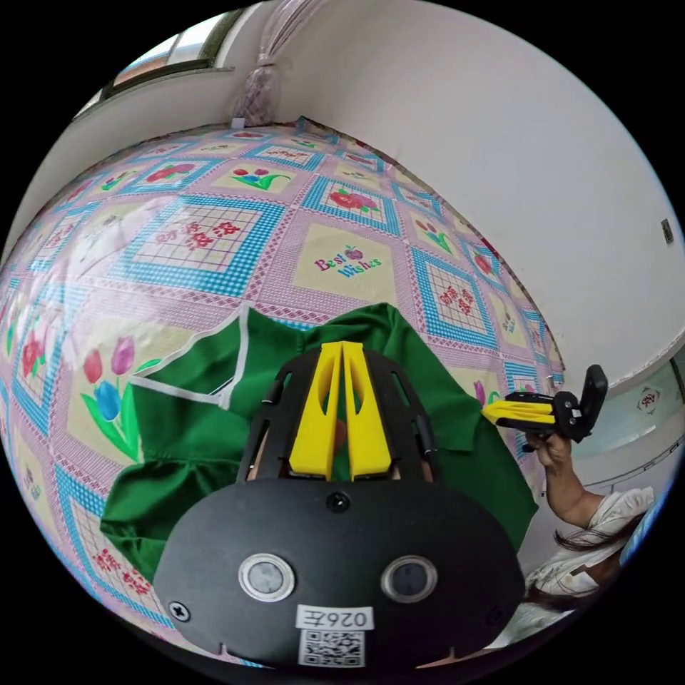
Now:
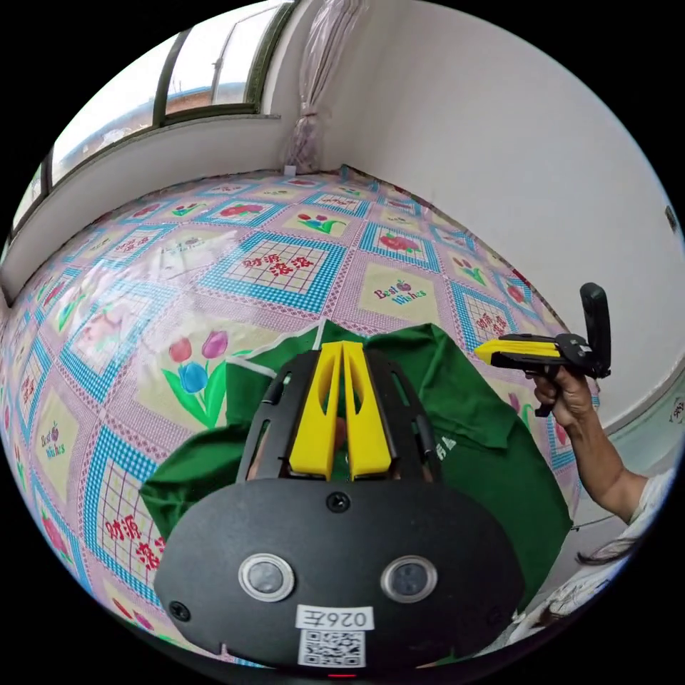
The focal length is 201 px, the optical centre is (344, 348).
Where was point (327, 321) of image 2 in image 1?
[251, 308]
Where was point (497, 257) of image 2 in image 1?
[465, 224]
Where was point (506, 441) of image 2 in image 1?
[471, 443]
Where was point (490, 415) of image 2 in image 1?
[454, 415]
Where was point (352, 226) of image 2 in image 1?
[298, 181]
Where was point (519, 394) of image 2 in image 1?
[484, 381]
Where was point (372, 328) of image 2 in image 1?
[309, 312]
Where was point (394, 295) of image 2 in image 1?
[341, 265]
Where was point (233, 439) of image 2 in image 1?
[155, 476]
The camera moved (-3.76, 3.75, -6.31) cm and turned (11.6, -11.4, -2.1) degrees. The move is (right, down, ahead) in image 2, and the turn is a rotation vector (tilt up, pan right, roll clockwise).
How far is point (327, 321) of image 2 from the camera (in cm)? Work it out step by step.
In image 1: (251, 308)
Lens distortion: too large to triangulate
Depth ≈ 30.0 cm
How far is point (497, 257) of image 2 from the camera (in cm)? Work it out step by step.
In image 1: (465, 224)
Lens distortion: too large to triangulate
Depth ≈ 68.8 cm
